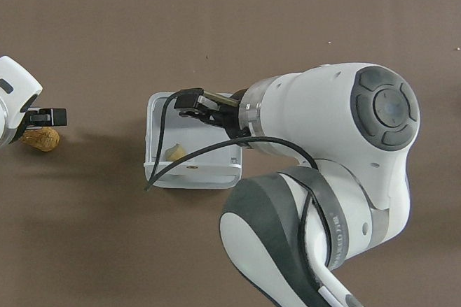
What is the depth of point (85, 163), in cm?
87.2
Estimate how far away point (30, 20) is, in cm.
90.5
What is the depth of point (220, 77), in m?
0.896
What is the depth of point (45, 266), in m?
0.849
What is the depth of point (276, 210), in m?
0.387
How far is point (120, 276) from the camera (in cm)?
84.8
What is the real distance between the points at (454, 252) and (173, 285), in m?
0.504
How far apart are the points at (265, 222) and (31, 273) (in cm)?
60.3
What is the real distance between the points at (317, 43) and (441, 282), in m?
0.485
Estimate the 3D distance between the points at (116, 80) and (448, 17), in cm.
64.6
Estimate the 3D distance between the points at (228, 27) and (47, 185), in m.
0.445
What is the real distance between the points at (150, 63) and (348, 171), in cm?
55.6
